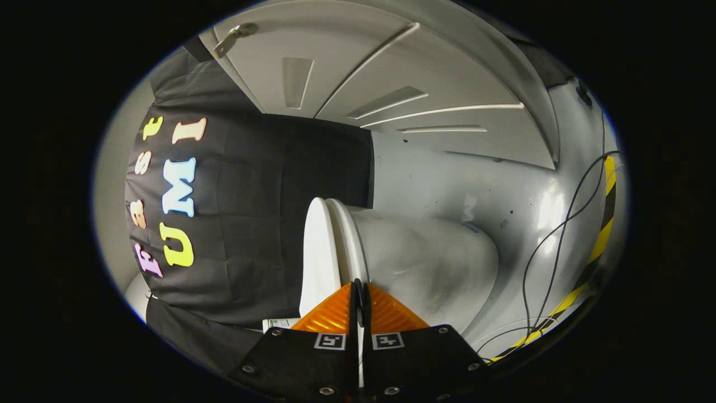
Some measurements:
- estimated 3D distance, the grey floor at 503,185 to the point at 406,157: 45.7 centimetres
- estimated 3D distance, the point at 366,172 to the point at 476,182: 76.7 centimetres
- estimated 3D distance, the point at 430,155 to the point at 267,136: 85.0 centimetres
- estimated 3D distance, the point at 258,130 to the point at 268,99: 78.3 centimetres
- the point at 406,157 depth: 74.8 centimetres
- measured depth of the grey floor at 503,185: 36.6 centimetres
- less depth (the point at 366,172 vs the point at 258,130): The point at 258,130
